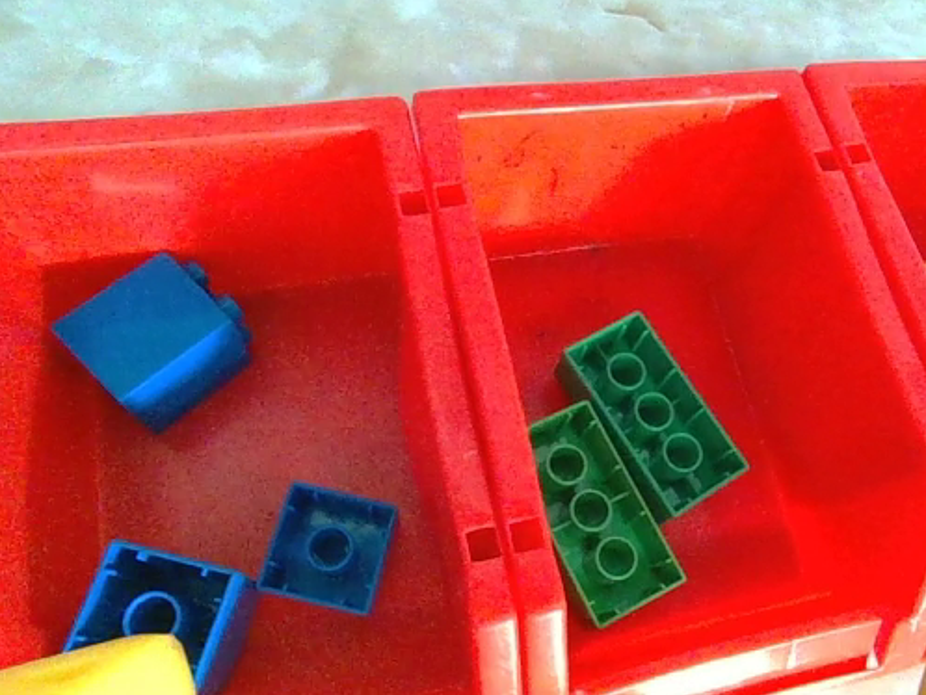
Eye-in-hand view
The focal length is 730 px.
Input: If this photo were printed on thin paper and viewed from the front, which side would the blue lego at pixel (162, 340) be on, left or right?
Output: left
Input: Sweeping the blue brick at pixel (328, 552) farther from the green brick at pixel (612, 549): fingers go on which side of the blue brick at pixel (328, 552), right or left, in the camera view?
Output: right
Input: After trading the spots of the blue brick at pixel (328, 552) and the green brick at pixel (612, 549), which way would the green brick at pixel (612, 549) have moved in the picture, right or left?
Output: left
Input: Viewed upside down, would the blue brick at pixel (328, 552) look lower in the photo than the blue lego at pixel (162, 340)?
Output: no
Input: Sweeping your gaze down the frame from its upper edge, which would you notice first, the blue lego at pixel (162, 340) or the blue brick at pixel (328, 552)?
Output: the blue lego
